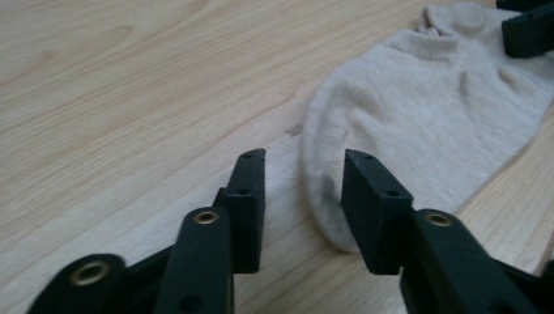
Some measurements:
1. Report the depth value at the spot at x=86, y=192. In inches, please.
Roughly 4 inches from the viewpoint.
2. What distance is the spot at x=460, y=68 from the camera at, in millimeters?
I'd say 154 millimeters.
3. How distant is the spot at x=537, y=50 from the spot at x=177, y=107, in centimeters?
It comes to 19 centimeters.
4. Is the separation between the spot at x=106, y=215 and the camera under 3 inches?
No
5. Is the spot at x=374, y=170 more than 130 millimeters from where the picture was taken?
No
